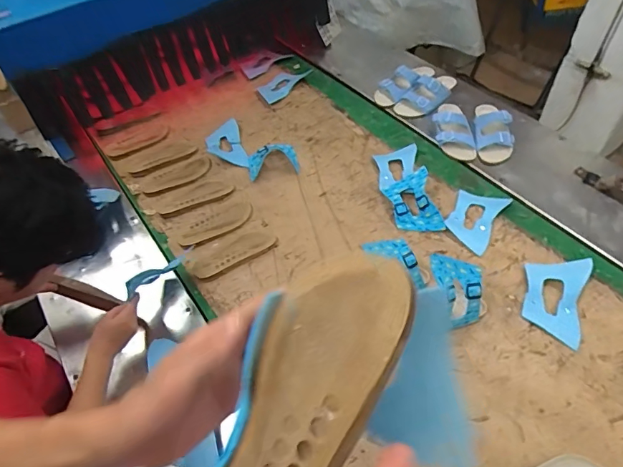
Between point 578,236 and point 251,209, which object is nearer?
point 578,236

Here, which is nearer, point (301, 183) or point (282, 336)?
point (282, 336)

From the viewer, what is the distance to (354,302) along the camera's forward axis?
0.810ft

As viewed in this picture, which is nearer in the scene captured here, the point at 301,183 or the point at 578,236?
the point at 578,236

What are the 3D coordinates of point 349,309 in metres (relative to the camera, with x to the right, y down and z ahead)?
(0.022, 0.043, 0.248)

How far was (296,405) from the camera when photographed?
0.253m

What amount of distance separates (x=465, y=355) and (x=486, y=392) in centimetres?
7.5

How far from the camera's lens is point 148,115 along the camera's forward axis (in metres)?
1.476

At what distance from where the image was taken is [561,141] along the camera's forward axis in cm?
123.6

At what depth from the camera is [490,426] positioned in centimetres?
78.3

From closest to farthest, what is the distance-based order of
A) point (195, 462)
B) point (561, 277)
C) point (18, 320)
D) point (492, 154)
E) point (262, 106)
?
point (195, 462)
point (561, 277)
point (18, 320)
point (492, 154)
point (262, 106)

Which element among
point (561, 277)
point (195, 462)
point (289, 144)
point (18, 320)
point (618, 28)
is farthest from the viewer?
point (618, 28)

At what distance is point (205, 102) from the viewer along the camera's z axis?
4.933 ft

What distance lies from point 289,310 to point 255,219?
0.897 m

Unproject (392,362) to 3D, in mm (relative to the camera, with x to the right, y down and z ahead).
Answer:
(43, 69, 232)

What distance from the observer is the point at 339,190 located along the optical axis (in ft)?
3.916

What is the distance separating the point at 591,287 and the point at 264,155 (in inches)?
34.46

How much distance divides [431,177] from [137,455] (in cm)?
101.9

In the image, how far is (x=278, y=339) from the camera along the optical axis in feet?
0.895

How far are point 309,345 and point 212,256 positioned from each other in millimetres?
848

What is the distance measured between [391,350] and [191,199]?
1067 millimetres

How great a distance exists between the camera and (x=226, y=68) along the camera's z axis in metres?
1.672

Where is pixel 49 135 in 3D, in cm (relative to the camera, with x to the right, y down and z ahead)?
(-84.2, -31.5, 139.1)
